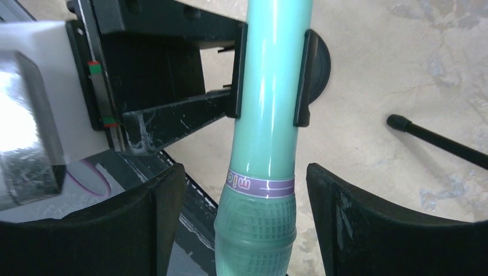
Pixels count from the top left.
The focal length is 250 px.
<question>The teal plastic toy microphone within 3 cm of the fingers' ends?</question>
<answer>No.</answer>
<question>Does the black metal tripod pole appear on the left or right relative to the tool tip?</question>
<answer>Right for the black metal tripod pole.</answer>
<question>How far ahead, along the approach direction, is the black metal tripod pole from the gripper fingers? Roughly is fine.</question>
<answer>Estimated 13 cm.</answer>
